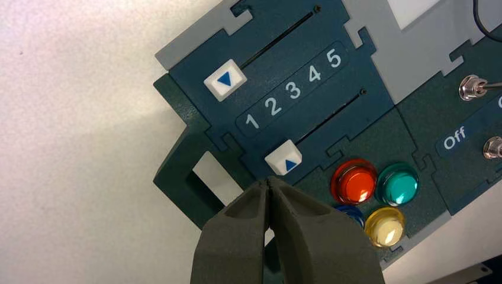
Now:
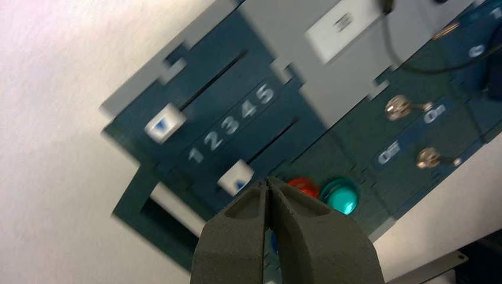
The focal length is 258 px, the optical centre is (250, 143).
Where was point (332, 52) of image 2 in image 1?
[410, 18]
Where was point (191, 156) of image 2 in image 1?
[247, 122]
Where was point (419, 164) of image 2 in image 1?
[486, 154]
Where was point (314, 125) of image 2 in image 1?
[380, 99]
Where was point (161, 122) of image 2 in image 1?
[225, 76]
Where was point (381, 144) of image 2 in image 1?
[448, 128]
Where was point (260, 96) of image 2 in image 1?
[328, 60]
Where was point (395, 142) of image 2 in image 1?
[462, 127]
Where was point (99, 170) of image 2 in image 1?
[130, 141]
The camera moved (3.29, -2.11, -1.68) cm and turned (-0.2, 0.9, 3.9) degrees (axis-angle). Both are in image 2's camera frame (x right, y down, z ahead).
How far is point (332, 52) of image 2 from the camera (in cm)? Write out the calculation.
Same point in image 1: (410, 18)
Lens distortion: small
With the camera's turn undone = (410, 18) rotated by (0.2, -0.9, -3.9) degrees = (396, 8)
Disparity in x = 396 − 332 = 64 px
Pixels from centre = 396 − 250 = 146 px
Depth = (focal length × move right − pixels from centre × move ahead) ÷ disparity = (258 × 3.29 − 146 × (-1.68)) ÷ 64 = (848.82 − (-245.28)) ÷ 64 = 1094.1 ÷ 64 = 17.1 cm
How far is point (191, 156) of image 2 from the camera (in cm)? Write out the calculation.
Same point in image 1: (247, 122)
Lens distortion: small
With the camera's turn undone = (247, 122) rotated by (0.2, -0.9, -3.9) degrees = (241, 121)
Disparity in x = 241 − 191 = 50 px
Pixels from centre = 241 − 250 = -9 px
Depth = (focal length × move right − pixels from centre × move ahead) ÷ disparity = (258 × 3.29 − (-9) × (-1.68)) ÷ 50 = (848.82 − 15.12) ÷ 50 = 833.7 ÷ 50 = 16.7 cm
